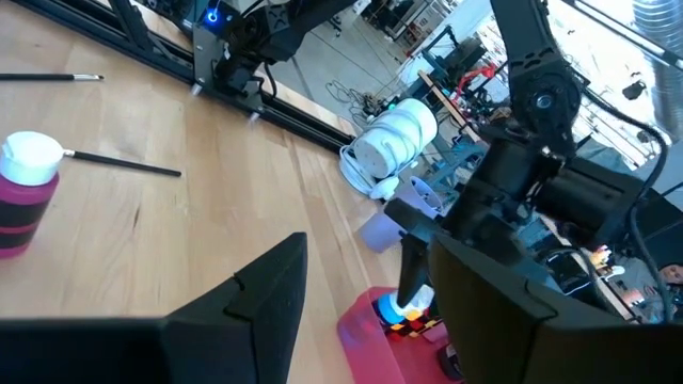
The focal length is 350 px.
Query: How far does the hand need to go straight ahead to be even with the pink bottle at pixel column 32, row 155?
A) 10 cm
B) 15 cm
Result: A) 10 cm
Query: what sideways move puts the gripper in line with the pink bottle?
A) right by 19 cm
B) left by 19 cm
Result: B) left by 19 cm
